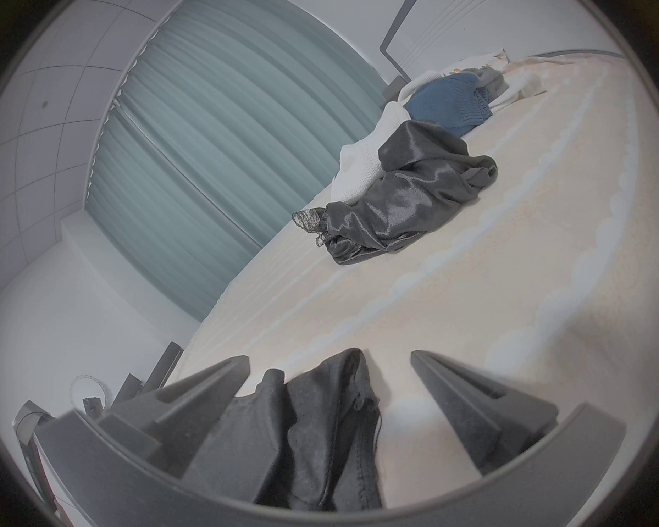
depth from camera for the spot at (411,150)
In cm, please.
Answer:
Roughly 14.1 centimeters from the viewpoint.
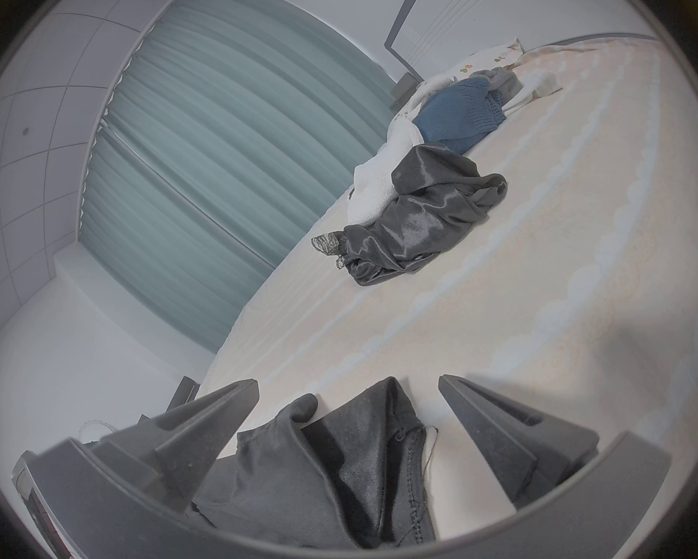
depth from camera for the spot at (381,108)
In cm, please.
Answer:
Roughly 113.6 centimeters from the viewpoint.
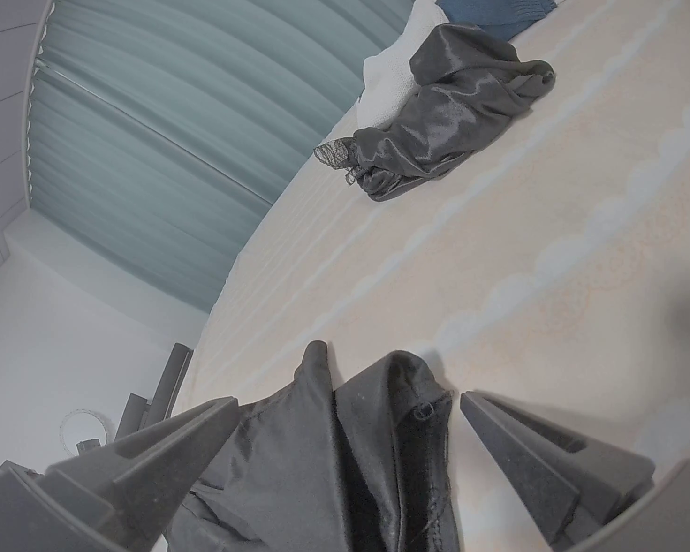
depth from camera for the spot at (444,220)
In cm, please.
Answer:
Roughly 15.4 centimeters from the viewpoint.
